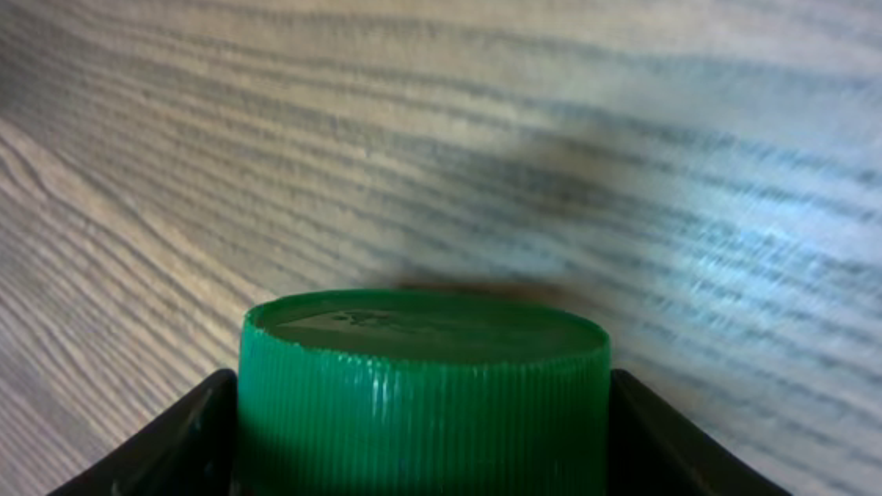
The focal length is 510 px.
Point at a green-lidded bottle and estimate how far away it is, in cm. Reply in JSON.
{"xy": [419, 393], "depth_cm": 6.5}
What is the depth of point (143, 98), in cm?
17.0
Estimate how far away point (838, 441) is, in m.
0.106
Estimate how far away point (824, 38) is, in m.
0.112
